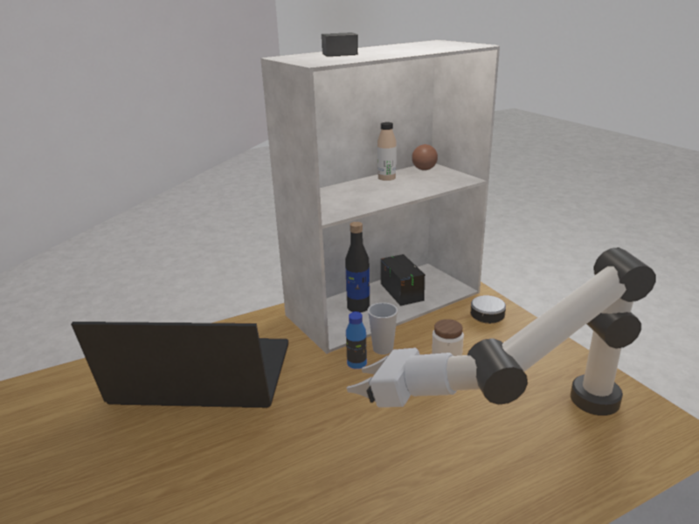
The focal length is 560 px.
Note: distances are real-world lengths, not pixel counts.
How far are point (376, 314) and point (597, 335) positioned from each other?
467mm

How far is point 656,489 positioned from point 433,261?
846mm

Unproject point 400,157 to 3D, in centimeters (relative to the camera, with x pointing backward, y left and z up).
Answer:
(-146.1, -13.3, 27.1)

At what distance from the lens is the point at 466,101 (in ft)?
4.45

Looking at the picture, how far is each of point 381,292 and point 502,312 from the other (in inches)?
12.82

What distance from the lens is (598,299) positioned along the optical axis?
928mm

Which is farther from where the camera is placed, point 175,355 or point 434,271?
point 434,271

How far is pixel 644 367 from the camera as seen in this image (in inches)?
94.16

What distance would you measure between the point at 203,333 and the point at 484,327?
0.68 metres

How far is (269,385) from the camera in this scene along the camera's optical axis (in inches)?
46.08

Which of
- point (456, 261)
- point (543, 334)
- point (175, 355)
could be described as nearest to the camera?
point (543, 334)

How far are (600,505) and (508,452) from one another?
0.541 feet

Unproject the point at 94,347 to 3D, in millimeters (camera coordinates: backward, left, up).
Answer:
(-1055, 477, -160)

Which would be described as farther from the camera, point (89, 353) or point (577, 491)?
point (89, 353)

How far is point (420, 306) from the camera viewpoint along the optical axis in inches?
56.89

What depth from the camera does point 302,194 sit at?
1168mm

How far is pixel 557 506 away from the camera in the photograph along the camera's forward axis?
0.90 metres

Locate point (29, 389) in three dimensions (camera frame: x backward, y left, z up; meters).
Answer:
(-1.202, 0.684, -0.273)

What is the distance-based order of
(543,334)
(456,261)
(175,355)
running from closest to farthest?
(543,334), (175,355), (456,261)

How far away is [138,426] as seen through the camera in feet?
3.58

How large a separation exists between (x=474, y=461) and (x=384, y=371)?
239 mm

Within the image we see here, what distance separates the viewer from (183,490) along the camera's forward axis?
3.110ft
